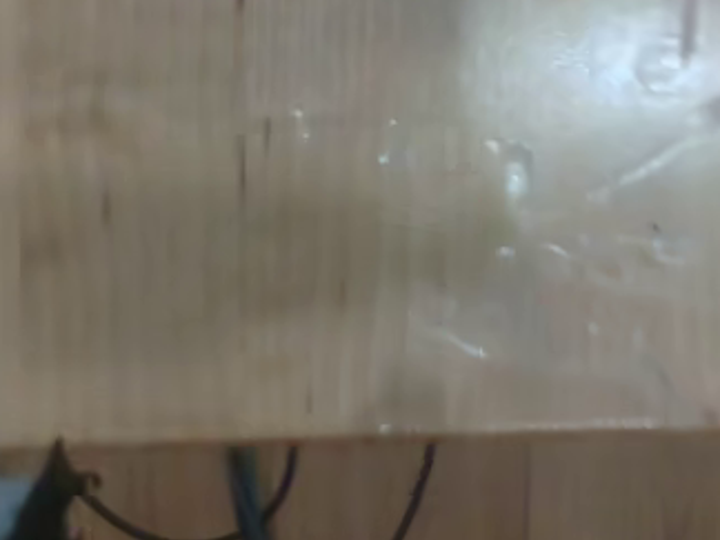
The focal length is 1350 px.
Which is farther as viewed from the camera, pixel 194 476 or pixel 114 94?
pixel 194 476

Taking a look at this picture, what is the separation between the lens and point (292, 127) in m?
0.27

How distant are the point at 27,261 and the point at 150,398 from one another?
0.120 feet

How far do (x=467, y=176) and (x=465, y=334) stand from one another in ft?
0.11

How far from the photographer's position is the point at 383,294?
10.92 inches

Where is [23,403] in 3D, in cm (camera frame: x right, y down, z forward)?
(-6.6, 2.6, 27.9)

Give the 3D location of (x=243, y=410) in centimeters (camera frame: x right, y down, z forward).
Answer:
(-2.3, 2.8, 27.9)

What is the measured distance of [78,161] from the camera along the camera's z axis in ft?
0.89

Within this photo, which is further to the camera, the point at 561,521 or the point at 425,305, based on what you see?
the point at 561,521

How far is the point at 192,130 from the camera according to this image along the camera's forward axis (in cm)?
27.1

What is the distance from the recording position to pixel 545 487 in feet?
3.71

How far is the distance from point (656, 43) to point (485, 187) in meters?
0.05

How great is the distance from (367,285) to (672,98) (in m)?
0.07

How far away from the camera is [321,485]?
3.785 ft

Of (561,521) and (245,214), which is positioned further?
(561,521)

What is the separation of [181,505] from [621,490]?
0.36 meters

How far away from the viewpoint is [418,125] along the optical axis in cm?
27.4

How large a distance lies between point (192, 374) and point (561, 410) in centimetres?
7.6

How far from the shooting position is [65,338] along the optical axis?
0.28 metres

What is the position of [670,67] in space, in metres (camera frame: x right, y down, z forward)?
(0.065, -0.042, 0.277)

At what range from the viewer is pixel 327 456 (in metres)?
1.15
